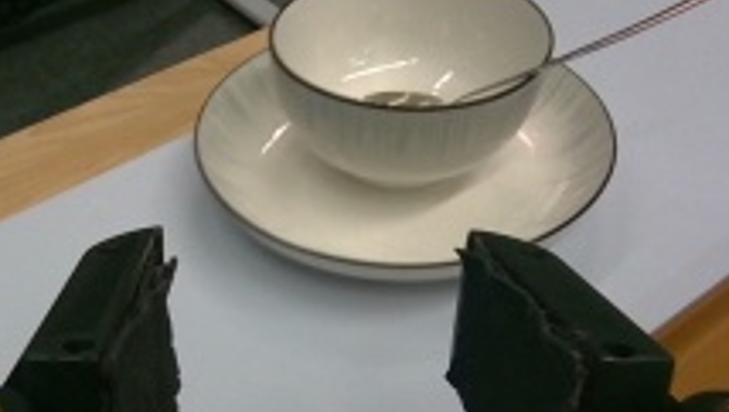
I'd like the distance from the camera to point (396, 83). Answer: approx. 36.2 cm
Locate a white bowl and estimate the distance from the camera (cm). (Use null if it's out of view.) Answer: (407, 66), 36.2 cm
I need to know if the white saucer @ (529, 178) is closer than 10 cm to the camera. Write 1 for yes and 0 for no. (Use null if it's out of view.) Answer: 0
